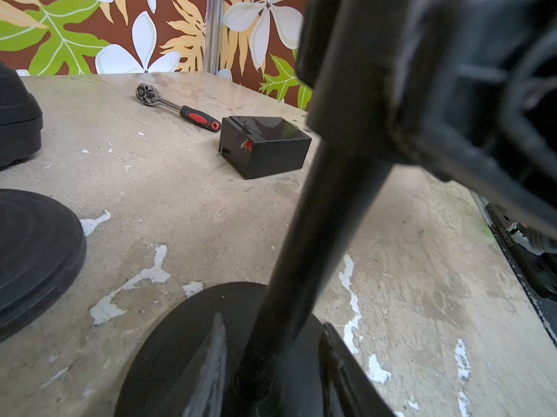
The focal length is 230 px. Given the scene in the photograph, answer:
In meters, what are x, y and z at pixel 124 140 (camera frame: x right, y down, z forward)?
(-0.186, -0.077, 0.277)

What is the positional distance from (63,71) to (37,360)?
509mm

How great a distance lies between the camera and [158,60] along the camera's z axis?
1.883 ft

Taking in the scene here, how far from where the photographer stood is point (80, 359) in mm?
116

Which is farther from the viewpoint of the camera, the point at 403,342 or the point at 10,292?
the point at 403,342

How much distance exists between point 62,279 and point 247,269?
0.367 feet

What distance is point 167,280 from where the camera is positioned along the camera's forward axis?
159 millimetres

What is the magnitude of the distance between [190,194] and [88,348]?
5.51 inches

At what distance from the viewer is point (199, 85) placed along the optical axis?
538mm

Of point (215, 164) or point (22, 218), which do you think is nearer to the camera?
point (22, 218)

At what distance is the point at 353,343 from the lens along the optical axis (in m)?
0.161

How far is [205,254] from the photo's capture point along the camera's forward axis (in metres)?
0.183

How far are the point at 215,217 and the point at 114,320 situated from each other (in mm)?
106

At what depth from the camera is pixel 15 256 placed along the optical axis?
12.4cm

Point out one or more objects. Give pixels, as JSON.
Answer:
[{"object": "black pole", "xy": [326, 202]}]

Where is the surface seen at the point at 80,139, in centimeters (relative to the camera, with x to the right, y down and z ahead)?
(-22.1, -7.3, 25.6)

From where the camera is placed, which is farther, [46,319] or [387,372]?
[387,372]

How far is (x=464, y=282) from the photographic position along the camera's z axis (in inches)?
9.52
